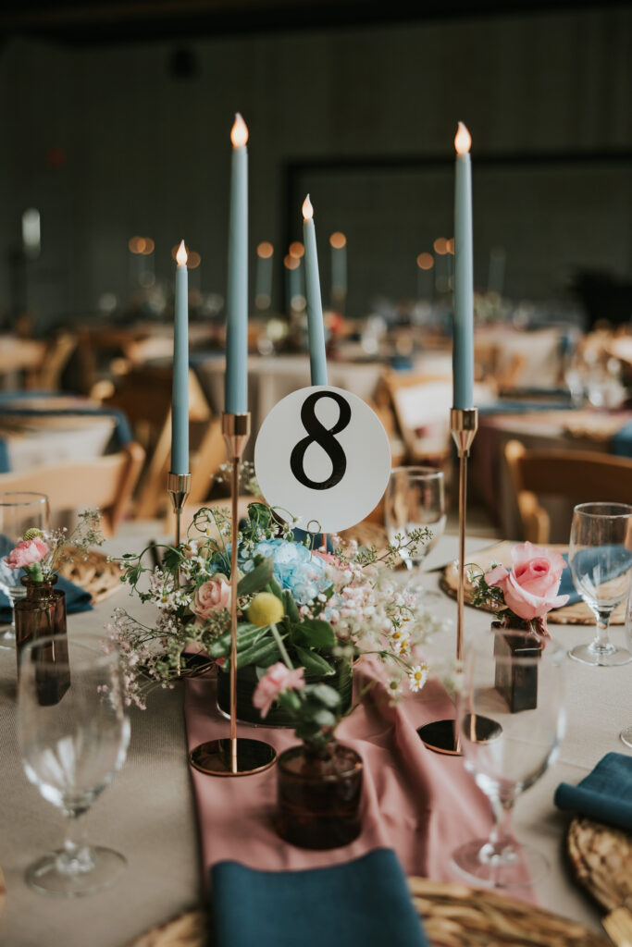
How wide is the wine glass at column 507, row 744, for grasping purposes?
~6.9 cm
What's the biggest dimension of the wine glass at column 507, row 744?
~18.2 cm
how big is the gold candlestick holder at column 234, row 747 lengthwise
~29.5 cm
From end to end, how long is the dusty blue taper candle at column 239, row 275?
~22.4 cm
